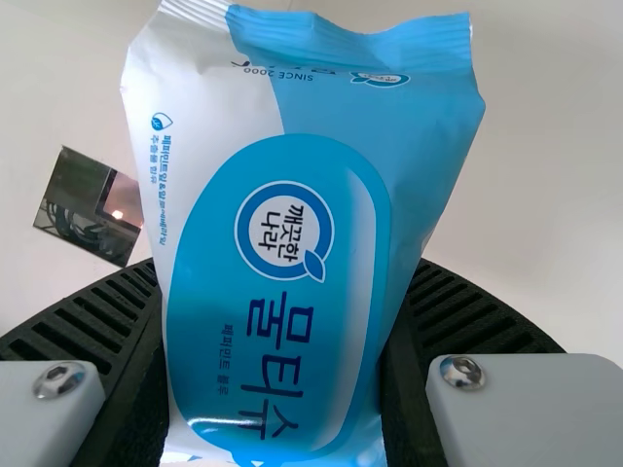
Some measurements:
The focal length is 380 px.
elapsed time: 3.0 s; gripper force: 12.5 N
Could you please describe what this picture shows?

A blue and white soft package with Korean writing is held between the black fingers of a gripper, above a pale surface.

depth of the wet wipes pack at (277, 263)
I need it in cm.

Roughly 7.5 cm.

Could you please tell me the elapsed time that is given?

The elapsed time is 3.0 s.

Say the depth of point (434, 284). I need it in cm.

Roughly 9.2 cm.

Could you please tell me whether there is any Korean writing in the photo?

Yes, there is.

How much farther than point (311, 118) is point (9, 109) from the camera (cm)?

Roughly 18.4 cm.

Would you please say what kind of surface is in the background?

A plain, pale surface.

